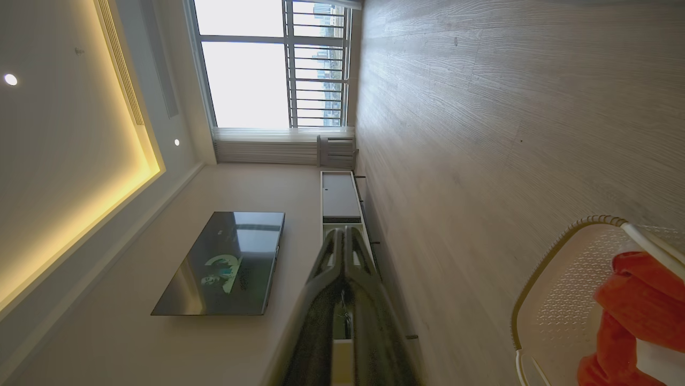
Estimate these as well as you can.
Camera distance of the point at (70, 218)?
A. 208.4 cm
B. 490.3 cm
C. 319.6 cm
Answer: A
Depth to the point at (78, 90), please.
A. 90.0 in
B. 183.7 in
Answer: A
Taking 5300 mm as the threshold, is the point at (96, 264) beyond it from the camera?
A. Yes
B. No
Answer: B
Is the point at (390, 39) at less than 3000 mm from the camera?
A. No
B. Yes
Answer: B
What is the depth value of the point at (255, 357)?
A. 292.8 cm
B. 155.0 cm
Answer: B
